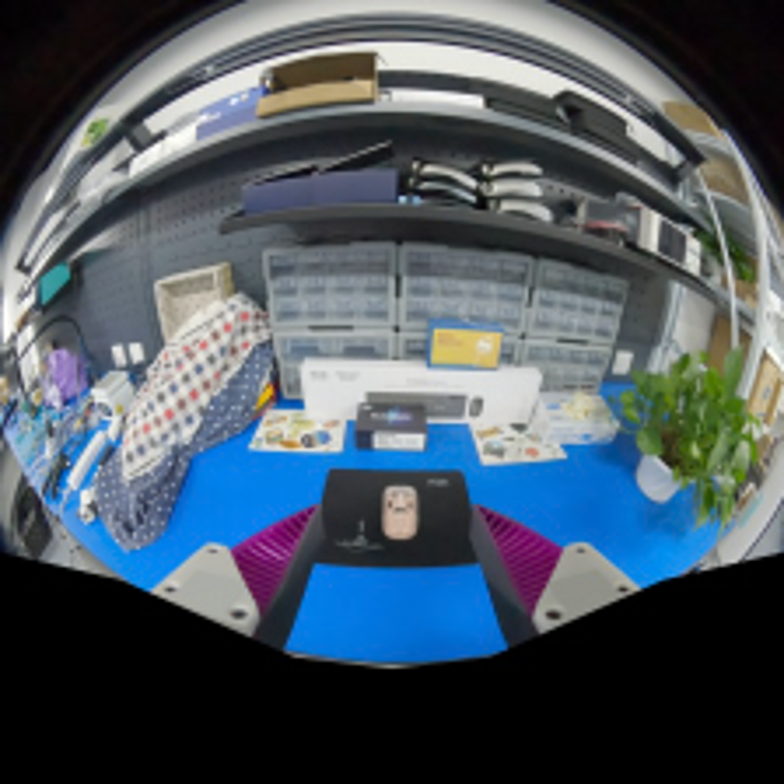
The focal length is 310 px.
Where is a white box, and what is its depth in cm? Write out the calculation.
Pixel: (330, 386)
Edge pixels: (301, 387), (536, 395)
Apparent size = √((536 − 301)² + (395 − 387)²) = 235 px
Real size ≈ 53.9 cm
Distance = focal length × real size ÷ apparent size = 310 × 53.9 ÷ 235 = 71.1 cm
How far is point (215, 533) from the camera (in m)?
0.424
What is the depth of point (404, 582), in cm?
38.2
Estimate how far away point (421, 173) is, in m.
0.453
